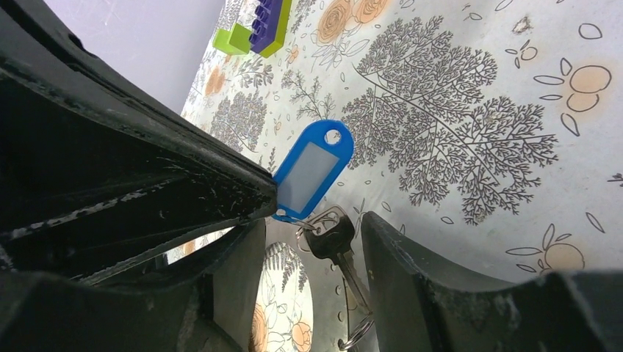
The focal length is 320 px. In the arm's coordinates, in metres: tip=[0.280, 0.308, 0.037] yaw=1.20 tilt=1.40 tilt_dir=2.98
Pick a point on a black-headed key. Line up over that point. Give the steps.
Black-headed key: at (332, 237)
Spot straight below the gripper: (354, 228)
Gap right in the picture: about -0.009 m
Gap up in the picture: about -0.004 m
Picture right, in the arm's axes = (cos(yaw), sin(yaw)) = (cos(1.20), sin(1.20)) = (0.362, 0.932)
Picture up, in the arm's axes = (-sin(yaw), cos(yaw)) = (-0.932, 0.362)
Move = gap right * picture right + gap up * picture up = -0.009 * (0.362, 0.932) + (-0.004) * (-0.932, 0.362) = (0.000, -0.010) m
Goal = tip + move = (0.280, 0.308) + (0.000, -0.010) = (0.280, 0.298) m
Length of the move = sqrt(0.000^2 + (-0.010)^2) = 0.010 m
Lined up before the move (within 0.02 m)? 0.010 < 0.02, so yes
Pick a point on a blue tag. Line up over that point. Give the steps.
Blue tag: at (313, 170)
Spot straight below the gripper: (354, 228)
Gap right in the picture: about 0.025 m (as if seen from straight overhead; perspective puts the point's pixel left of the landing spot)
Gap up in the picture: about 0.011 m
Picture right, in the arm's axes = (cos(yaw), sin(yaw)) = (cos(1.20), sin(1.20)) = (0.362, 0.932)
Picture up, in the arm's axes = (-sin(yaw), cos(yaw)) = (-0.932, 0.362)
Move = gap right * picture right + gap up * picture up = 0.025 * (0.362, 0.932) + 0.011 * (-0.932, 0.362) = (-0.001, 0.027) m
Goal = tip + move = (0.280, 0.308) + (-0.001, 0.027) = (0.279, 0.335) m
Length of the move = sqrt((-0.001)^2 + 0.027^2) = 0.027 m
Lined up before the move (within 0.02 m)? 0.027 >= 0.02, so no
